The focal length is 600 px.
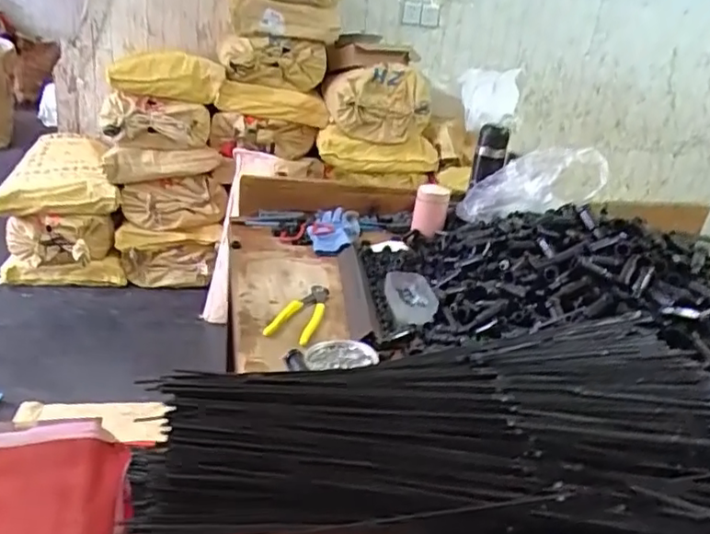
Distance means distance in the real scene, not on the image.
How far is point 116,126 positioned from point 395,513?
1.984 metres

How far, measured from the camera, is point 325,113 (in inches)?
90.50

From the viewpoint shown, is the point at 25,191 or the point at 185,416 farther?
the point at 25,191

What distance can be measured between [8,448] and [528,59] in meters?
2.412

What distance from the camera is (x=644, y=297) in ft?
2.622

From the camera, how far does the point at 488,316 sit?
0.819m

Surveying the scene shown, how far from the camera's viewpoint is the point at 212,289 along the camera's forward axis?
87.54 inches

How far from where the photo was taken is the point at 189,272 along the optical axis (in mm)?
2344

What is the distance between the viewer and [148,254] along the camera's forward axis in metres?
2.319

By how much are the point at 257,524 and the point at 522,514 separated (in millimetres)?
216

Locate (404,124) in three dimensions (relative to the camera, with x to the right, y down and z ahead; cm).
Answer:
(17.9, -51.7, 218.2)

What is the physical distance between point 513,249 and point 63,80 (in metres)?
2.184

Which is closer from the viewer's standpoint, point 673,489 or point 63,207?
point 673,489

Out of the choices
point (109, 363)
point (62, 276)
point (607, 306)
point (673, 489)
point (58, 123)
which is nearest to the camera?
point (673, 489)

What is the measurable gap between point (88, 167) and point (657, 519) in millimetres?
2167

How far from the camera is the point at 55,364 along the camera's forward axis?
2.010m

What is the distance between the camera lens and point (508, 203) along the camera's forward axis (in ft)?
3.679

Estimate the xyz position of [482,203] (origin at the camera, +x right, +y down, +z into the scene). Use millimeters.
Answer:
(240, -120, 1128)

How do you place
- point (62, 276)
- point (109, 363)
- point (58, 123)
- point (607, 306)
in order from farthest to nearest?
point (58, 123) → point (62, 276) → point (109, 363) → point (607, 306)

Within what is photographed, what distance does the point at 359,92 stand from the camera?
2161 millimetres

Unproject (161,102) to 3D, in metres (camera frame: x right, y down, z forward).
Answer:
(-0.670, -0.568, 2.077)

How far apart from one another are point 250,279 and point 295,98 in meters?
1.440

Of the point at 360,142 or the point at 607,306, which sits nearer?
the point at 607,306
